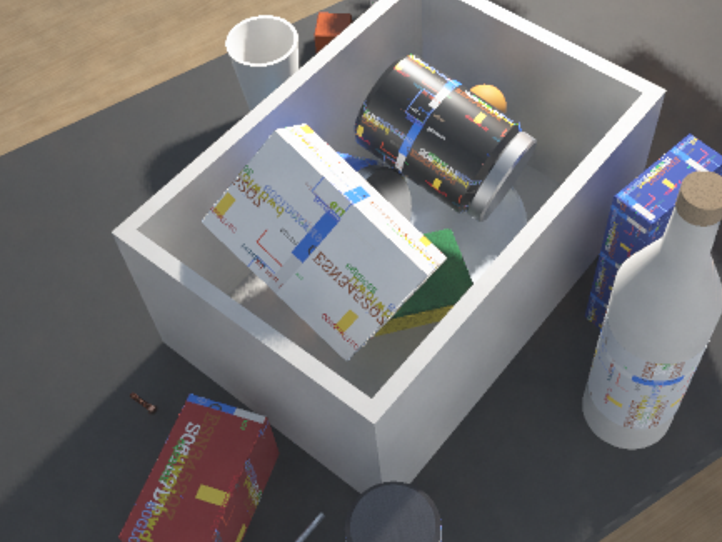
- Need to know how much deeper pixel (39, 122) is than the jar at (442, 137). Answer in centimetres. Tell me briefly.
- It's 115.3 cm farther away.
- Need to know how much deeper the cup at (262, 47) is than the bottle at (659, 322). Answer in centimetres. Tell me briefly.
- It's 33.7 cm farther away.
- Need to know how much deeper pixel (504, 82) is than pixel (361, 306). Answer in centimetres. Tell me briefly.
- It's 20.2 cm farther away.
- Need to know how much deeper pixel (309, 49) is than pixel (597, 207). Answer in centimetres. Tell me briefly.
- It's 27.0 cm farther away.
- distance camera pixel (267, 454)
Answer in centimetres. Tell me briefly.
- Around 80.4 cm.
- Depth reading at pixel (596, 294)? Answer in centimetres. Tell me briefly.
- Maybe 84.9 cm.
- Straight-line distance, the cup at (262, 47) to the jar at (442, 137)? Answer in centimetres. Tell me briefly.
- They're about 31.2 cm apart.
